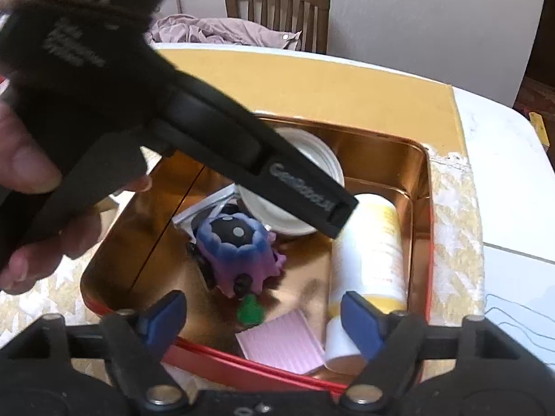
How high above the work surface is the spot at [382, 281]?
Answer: 5.1cm
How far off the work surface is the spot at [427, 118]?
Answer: 0.0cm
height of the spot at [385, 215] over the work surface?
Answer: 5.1cm
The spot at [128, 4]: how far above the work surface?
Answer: 18.9cm
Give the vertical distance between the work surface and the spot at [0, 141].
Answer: 16.6cm
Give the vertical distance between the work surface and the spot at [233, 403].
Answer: 14.3cm
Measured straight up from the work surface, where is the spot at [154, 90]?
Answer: 16.4cm
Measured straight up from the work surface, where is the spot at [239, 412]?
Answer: 14.4cm
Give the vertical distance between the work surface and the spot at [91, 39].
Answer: 18.4cm
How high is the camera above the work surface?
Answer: 20.7cm
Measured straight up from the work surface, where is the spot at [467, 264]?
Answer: 0.0cm
